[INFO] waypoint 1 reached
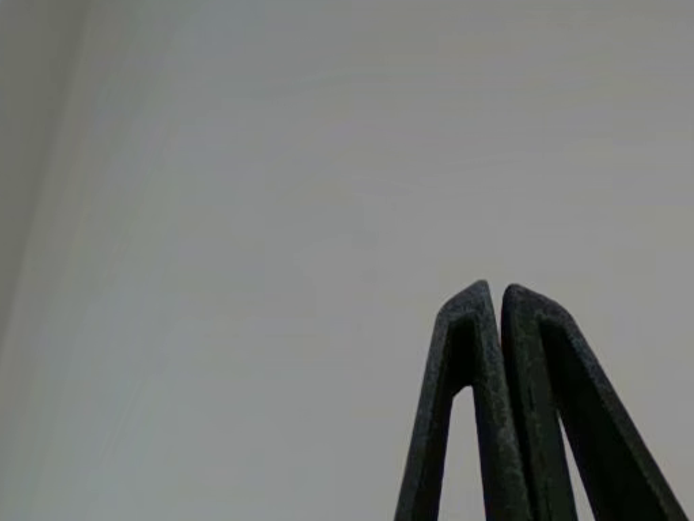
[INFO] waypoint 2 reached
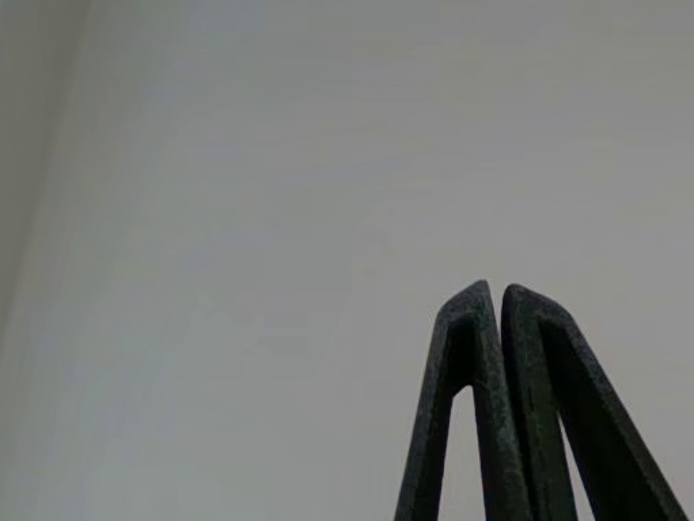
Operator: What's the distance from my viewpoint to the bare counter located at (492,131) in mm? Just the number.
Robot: 364
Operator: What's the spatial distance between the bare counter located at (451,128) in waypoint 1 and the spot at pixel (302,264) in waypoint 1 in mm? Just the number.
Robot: 90
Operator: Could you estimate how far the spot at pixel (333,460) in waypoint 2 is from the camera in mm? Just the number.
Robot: 281
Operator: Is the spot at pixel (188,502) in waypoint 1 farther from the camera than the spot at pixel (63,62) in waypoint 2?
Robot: nope
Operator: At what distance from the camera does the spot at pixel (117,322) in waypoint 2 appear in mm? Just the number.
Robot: 323
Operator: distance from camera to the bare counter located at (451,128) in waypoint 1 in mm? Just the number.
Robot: 367
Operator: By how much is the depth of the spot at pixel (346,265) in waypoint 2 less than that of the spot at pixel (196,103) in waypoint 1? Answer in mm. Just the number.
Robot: 59
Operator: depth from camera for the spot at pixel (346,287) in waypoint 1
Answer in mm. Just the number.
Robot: 323
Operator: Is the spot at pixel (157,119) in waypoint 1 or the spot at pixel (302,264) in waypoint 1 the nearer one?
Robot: spot at pixel (302,264) in waypoint 1
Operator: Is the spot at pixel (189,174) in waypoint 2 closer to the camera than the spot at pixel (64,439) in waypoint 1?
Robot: nope
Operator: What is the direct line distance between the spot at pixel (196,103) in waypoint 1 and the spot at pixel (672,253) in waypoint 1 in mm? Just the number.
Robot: 207
